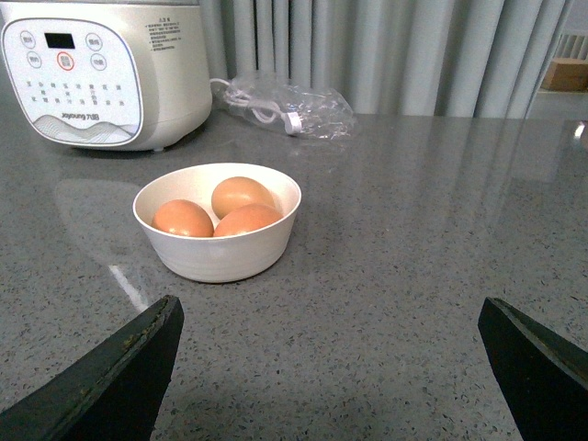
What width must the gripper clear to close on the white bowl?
10.2 cm

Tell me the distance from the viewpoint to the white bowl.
23.0 cm

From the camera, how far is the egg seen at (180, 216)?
24.9 cm

